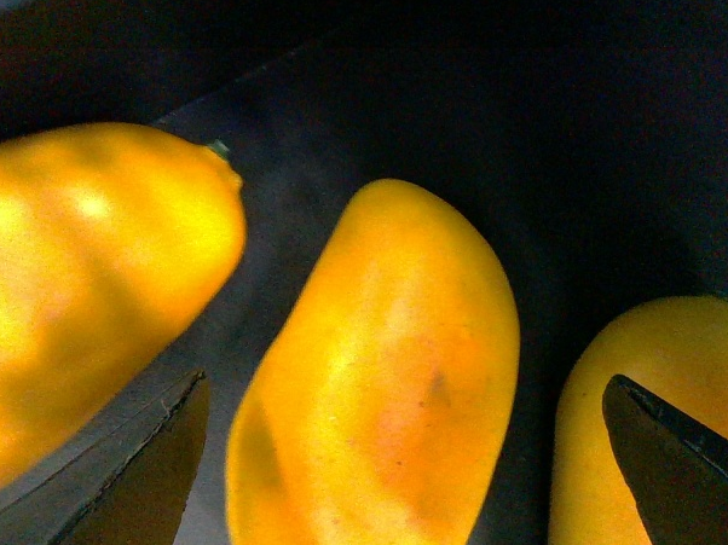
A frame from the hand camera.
[request] Depth comparison between the spot at (x=524, y=41) and the spot at (x=198, y=85): which is farther? Return JSON.
[reply] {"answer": "spot at (x=524, y=41)"}
[request] Given the spot at (x=425, y=235) and the spot at (x=587, y=47), return the one closer to the camera. Return JSON.
[reply] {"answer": "spot at (x=425, y=235)"}
[request] Is the spot at (x=676, y=248) at less than 7.6 centimeters from the camera? Return JSON.
[reply] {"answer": false}
